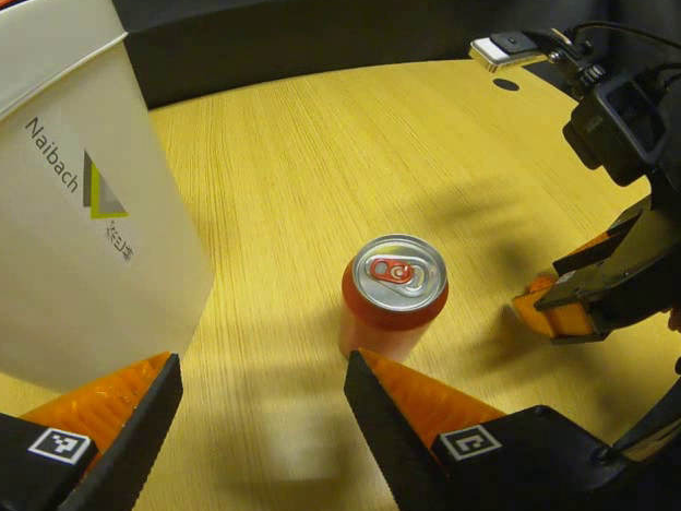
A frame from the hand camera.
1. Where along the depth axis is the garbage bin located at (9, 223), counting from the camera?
Approximately 3.4 inches.
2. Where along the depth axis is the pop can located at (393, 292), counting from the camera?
Approximately 6.8 inches.
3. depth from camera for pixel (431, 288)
Approximately 6.8 inches.
